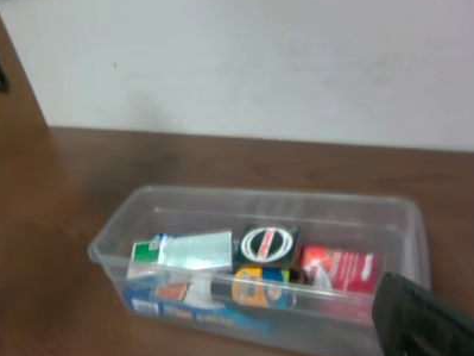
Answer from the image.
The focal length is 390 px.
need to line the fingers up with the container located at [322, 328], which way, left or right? right
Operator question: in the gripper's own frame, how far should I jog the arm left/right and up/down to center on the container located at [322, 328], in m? 0.117 to the right, then 0.193 down
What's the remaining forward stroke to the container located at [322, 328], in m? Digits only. 0.166
